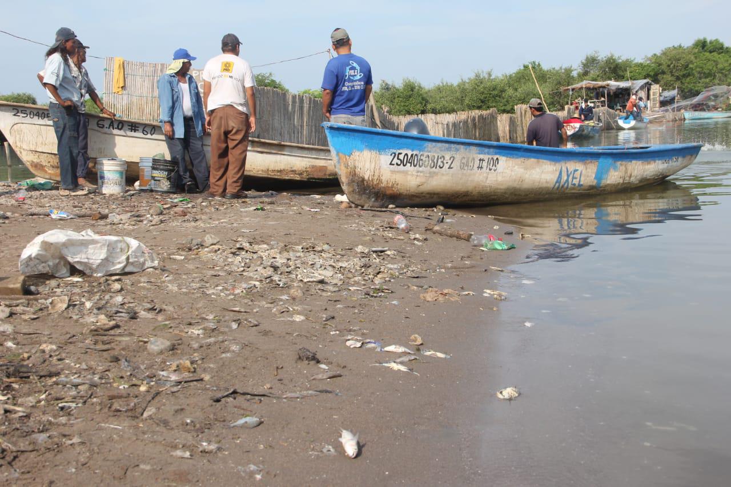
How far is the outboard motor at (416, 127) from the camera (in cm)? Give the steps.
Edges: (403, 129), (429, 132)
True span ≈ 36.3 cm
Span in the image = √((429 - 403)² + (132 - 129)²) = 26 px
Focal length ≈ 620 px
Depth = focal length × true span / span in the image = 620 × 36.3 / 26 = 865.6 cm
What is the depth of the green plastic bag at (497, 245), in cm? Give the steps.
Edges: (482, 246), (515, 246)
True span ≈ 31.5 cm
Span in the image = 515 - 482 = 33 px
Depth = focal length × true span / span in the image = 620 × 31.5 / 33 = 591.8 cm
